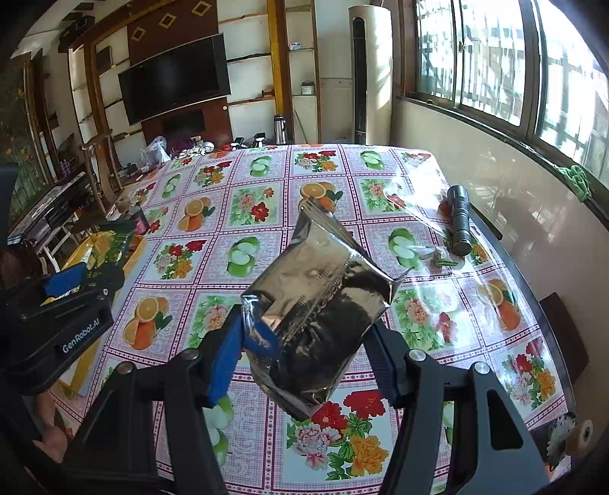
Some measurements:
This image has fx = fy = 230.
range to the point at <436, 148> - 134.5 cm
range to the point at <149, 229> - 42.9 cm
range to the point at <380, 219> - 37.1 cm
range to the point at <494, 199> - 94.1 cm
range to the point at <185, 172> - 53.0 cm
